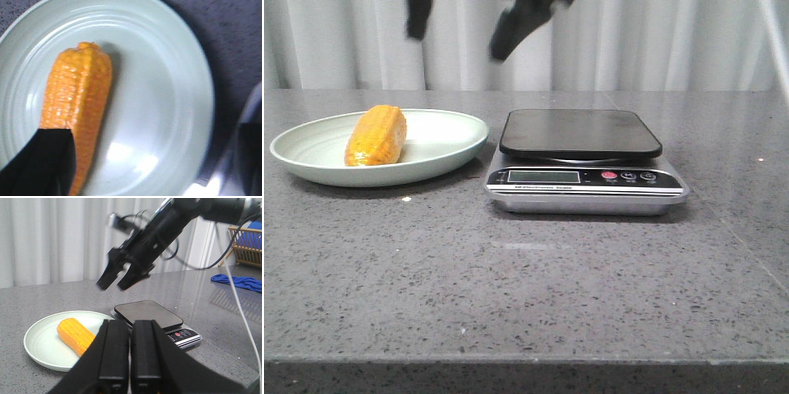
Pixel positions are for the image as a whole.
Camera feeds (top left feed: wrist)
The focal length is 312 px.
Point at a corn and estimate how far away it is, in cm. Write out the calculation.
Pixel: (76, 91)
Endpoints: (41, 117), (99, 131)
Size in the image = √((99 - 41)² + (131 - 117)²) = 60 px
Physical size ≈ 4.2 cm
Depth = focal length × physical size / size in the image = 312 × 4.2 / 60 = 21.8 cm
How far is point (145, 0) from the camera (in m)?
0.236
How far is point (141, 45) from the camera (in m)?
0.246
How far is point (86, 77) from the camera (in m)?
0.214
